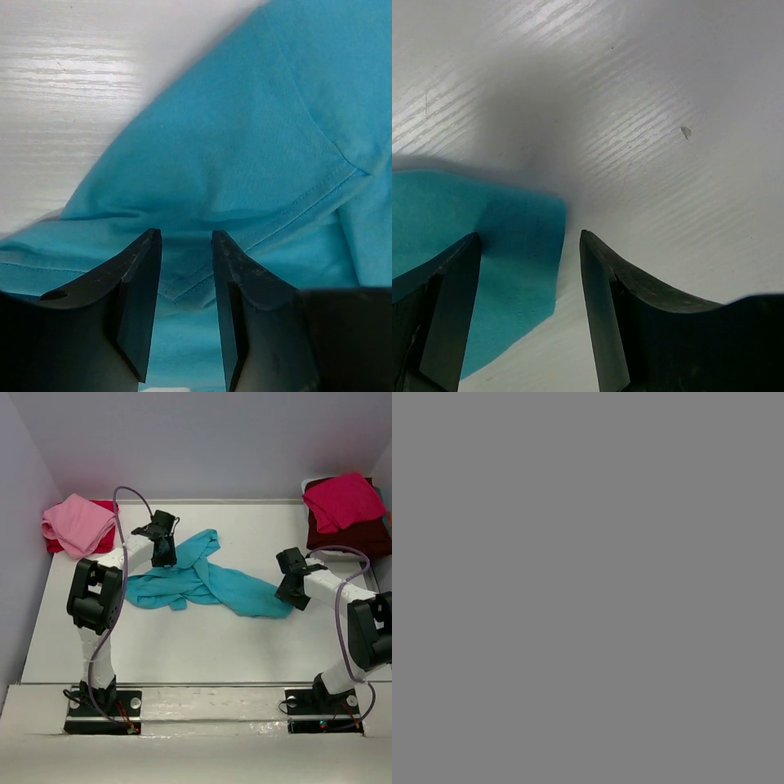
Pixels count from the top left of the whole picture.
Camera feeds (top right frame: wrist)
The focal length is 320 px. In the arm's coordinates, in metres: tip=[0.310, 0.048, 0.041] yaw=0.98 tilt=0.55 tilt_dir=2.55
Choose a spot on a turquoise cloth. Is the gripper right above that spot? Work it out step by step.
Turquoise cloth: at (515, 237)
Going straight down, the gripper lands at: (530, 230)
Error right in the image ≈ -0.007 m
Error up in the image ≈ -0.004 m
Image right, in the arm's axes = (cos(yaw), sin(yaw)) = (cos(0.98), sin(0.98)) = (0.557, 0.830)
Image up, in the arm's axes = (-sin(yaw), cos(yaw)) = (-0.830, 0.557)
Move = error right × image right + error up × image up = -0.007 × (0.557, 0.830) + (-0.004) × (-0.830, 0.557) = (-0.001, -0.008) m
Target = tip + move = (0.310, 0.048) + (-0.001, -0.008) = (0.309, 0.040) m
Distance to move = √((-0.001)² + (-0.008)²) = 0.008 m
Lined up (within 0.02 m)? 0.008 < 0.02, so yes
